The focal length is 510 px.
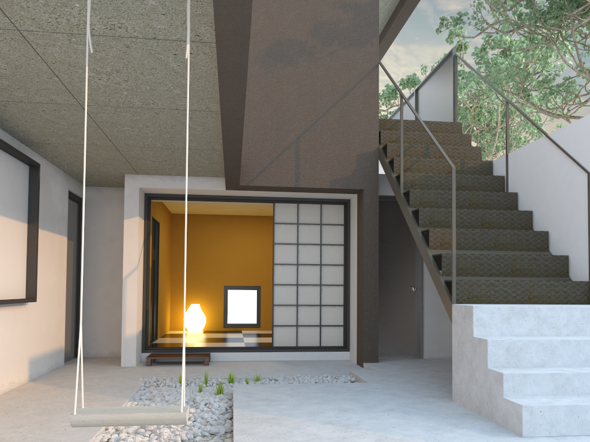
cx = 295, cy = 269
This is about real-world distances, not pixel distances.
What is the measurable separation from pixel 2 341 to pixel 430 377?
3803 mm

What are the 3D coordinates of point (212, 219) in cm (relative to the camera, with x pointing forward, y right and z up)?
(905, -147, 88)

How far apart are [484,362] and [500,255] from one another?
119cm

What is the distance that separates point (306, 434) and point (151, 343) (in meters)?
4.40

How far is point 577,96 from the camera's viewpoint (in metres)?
7.11

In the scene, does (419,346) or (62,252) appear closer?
(62,252)

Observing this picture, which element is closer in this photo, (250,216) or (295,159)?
(295,159)

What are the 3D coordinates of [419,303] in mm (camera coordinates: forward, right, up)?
(6258, 1535, -419)

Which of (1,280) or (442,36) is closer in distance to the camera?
(1,280)

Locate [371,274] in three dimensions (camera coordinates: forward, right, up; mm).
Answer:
(5805, 878, -59)

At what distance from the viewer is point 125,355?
18.8 ft

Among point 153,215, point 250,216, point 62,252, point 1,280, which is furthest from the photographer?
point 250,216

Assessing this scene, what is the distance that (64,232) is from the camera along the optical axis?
5768 millimetres

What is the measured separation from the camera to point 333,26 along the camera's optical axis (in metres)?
5.85

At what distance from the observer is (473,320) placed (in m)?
3.52

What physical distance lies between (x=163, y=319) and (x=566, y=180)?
19.5ft

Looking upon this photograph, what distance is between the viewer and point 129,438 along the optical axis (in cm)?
305

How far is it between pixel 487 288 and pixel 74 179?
15.8 feet

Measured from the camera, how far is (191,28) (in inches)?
99.0

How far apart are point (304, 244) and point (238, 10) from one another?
4.51 m

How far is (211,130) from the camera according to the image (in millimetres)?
4150

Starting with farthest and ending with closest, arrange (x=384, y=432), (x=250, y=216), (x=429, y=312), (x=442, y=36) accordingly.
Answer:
1. (x=442, y=36)
2. (x=250, y=216)
3. (x=429, y=312)
4. (x=384, y=432)

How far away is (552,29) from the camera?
6415mm
